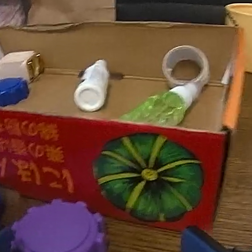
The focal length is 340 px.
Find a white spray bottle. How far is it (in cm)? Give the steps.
Location: (91, 87)
Endpoints: (80, 79), (107, 92)
Apparent span = sqrt((107 - 80)^2 + (92 - 79)^2) = 30 px
Actual span ≈ 2.9 cm
Depth = focal length * actual span / apparent span = 340 * 2.9 / 30 = 32.9 cm
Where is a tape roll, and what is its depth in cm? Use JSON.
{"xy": [185, 66], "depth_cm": 34.8}
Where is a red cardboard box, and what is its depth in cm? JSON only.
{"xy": [51, 154], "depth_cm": 19.3}
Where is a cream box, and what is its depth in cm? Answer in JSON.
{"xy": [16, 66], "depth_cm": 39.8}
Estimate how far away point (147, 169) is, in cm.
17.1
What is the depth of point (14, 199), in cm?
22.9
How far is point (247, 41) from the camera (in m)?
0.368
